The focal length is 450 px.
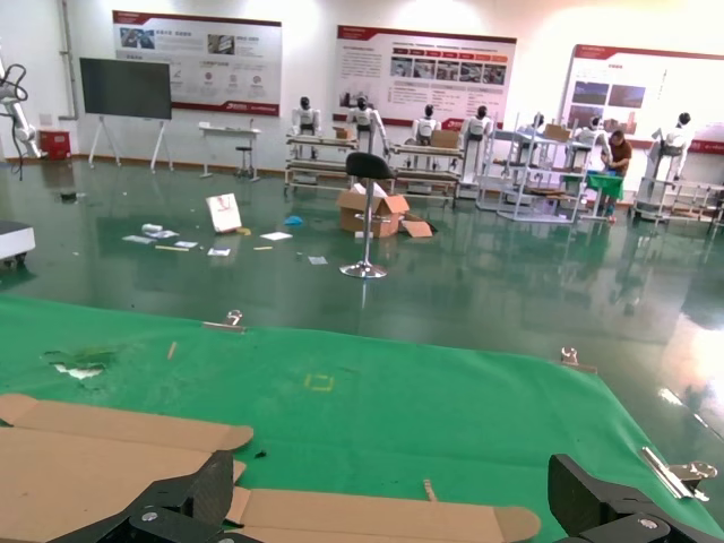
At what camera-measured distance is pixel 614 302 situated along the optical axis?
343.7 cm

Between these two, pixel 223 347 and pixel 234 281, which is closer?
pixel 223 347

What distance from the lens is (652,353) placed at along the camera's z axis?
2.69 metres

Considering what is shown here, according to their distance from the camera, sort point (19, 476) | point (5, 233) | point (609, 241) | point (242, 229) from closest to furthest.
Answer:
point (19, 476) < point (5, 233) < point (242, 229) < point (609, 241)

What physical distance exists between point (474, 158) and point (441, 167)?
1.448 ft

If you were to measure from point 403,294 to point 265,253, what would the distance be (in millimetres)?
1308

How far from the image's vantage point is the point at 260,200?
18.086ft

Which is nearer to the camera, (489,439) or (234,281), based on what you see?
(489,439)

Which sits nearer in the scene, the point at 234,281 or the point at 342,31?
the point at 234,281

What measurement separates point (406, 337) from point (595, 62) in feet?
15.09

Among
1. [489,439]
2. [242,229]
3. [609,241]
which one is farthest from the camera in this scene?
[609,241]

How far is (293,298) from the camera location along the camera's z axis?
9.994ft

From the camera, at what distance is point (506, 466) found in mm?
500

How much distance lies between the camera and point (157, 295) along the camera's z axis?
284.8 cm

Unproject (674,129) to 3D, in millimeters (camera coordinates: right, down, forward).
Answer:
(3682, -1721, 5199)

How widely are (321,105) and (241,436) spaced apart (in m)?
6.00

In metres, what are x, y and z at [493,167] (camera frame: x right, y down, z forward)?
(1.706, -1.406, 5.838)

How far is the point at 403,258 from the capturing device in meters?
4.06

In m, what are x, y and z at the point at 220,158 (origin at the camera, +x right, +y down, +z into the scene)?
(-2.055, -1.646, 6.294)

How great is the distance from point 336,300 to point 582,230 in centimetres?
371.4

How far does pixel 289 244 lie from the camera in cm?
412.2

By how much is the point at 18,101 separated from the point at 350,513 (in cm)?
329.7

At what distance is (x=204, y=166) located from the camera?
6.35 m
